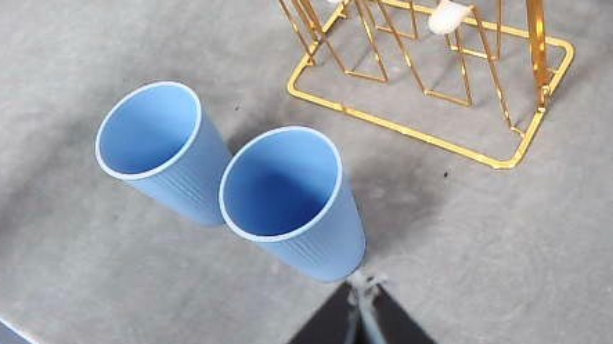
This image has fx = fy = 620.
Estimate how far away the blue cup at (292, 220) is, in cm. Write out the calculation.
Physical span ≈ 10.7 cm
Edge pixels: (264, 134), (311, 276)
Span in the image = √((311 - 264)² + (276 - 134)²) = 150 px
Depth = focal length · physical span / span in the image = 620 · 10.7 / 150 = 44.2 cm
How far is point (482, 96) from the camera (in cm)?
51.2
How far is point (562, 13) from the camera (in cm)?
53.0
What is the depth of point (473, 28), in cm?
55.0
